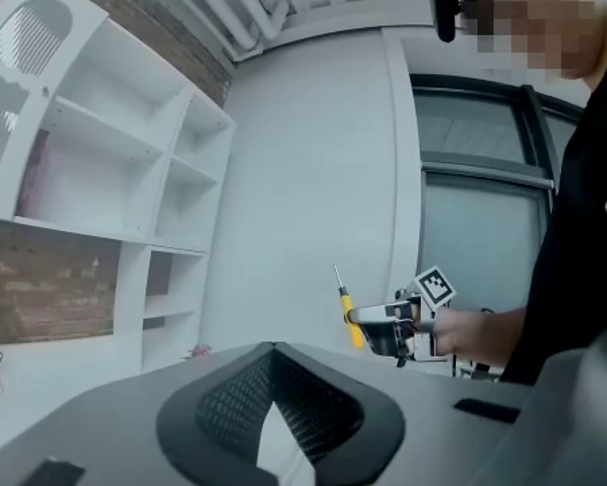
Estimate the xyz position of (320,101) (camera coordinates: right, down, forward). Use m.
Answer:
(0.113, -0.771, 0.991)

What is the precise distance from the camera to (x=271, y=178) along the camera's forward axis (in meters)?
1.008

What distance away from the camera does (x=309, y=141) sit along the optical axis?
97.5 centimetres

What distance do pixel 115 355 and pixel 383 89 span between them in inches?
69.06

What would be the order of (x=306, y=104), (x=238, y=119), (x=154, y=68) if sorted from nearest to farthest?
(x=154, y=68) < (x=306, y=104) < (x=238, y=119)

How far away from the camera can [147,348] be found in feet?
2.285

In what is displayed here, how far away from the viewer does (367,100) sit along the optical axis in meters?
0.915

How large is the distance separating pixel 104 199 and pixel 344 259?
1006mm

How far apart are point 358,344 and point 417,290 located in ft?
0.478

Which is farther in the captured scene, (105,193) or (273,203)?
(273,203)

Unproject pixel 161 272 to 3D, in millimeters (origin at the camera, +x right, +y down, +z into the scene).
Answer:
(-701, 149, 854)

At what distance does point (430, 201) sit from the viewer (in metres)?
1.071

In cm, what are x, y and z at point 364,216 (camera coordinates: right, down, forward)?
(26.0, -11.0, 85.1)

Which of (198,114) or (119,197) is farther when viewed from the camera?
(198,114)

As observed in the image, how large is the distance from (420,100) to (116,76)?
1758 millimetres

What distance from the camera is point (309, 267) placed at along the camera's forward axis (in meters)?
0.889

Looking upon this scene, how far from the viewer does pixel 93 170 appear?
1.624ft

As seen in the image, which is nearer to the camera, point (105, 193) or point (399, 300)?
point (399, 300)

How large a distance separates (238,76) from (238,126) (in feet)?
1.789

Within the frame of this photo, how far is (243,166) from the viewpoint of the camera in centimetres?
107.5

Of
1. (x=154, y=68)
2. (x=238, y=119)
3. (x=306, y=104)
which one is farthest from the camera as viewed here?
(x=238, y=119)

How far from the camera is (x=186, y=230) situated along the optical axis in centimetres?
88.0

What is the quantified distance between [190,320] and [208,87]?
4.695ft
